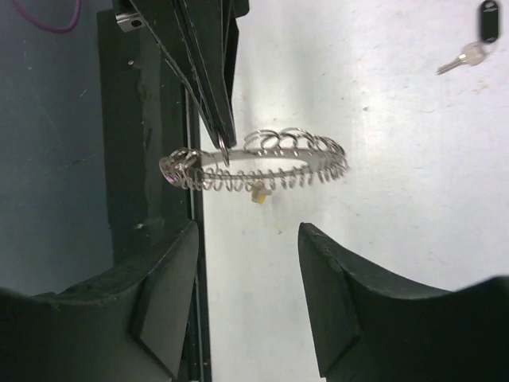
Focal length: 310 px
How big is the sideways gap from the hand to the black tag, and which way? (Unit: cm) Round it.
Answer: 28 to the right
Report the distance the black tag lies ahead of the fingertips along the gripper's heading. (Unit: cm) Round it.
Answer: 30
